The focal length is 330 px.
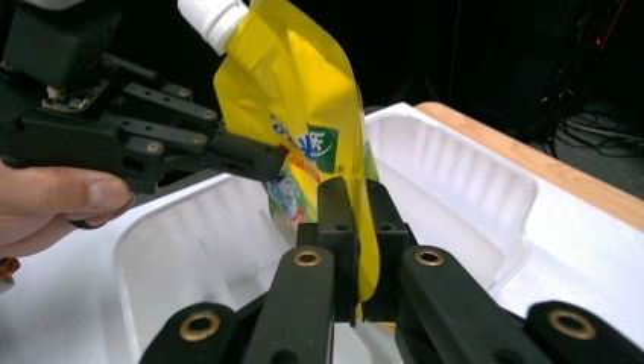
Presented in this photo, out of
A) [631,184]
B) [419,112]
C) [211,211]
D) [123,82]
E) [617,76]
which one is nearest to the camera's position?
[123,82]

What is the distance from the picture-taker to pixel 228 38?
5.58 inches

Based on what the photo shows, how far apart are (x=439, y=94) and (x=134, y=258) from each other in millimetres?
1440

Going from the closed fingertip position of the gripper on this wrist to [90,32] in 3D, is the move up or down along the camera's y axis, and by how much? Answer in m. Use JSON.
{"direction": "up", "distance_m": 0.069}

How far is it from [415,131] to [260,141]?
0.480 feet

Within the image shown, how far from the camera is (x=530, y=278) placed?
25.7cm

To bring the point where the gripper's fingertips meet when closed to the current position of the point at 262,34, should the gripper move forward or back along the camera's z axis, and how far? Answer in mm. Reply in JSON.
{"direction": "forward", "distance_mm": 26}

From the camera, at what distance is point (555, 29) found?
3.850 ft

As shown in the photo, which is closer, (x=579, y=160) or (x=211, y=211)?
(x=211, y=211)

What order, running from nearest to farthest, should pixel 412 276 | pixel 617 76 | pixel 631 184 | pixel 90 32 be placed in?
pixel 412 276
pixel 90 32
pixel 631 184
pixel 617 76

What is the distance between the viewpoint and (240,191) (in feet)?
0.775

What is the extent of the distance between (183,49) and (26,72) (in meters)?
0.791

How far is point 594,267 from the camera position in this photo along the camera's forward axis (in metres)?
0.260

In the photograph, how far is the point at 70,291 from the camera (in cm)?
27.1

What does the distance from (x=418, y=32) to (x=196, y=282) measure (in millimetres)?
1270

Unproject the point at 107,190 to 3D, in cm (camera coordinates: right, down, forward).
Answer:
(-10.0, 0.4, 15.3)

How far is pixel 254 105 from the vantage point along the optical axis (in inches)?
6.67

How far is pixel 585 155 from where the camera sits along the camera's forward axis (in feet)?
4.592

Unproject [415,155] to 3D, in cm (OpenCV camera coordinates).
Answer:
(8.1, -2.3, 28.3)

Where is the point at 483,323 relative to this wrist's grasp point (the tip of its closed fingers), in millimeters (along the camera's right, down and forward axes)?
(16, 16, -61)

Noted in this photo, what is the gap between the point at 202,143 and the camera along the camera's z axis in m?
0.168

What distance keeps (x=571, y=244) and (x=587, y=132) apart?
163.3 cm

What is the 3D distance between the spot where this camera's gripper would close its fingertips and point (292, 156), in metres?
0.076

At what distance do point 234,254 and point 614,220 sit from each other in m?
0.334

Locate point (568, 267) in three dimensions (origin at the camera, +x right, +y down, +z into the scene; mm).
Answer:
(198, 69, 262)

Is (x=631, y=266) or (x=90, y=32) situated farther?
(x=631, y=266)

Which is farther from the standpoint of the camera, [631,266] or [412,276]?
[631,266]
